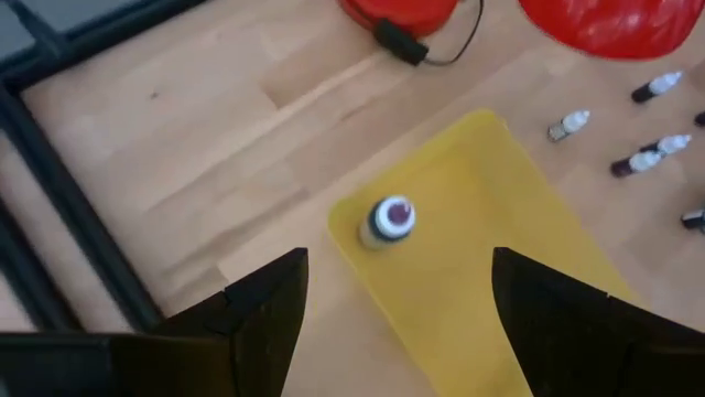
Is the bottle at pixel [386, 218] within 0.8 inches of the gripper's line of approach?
no
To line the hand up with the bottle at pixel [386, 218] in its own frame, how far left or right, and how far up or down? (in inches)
0.4 to the right; 1.7 down
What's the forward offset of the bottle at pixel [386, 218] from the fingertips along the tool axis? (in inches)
5.5
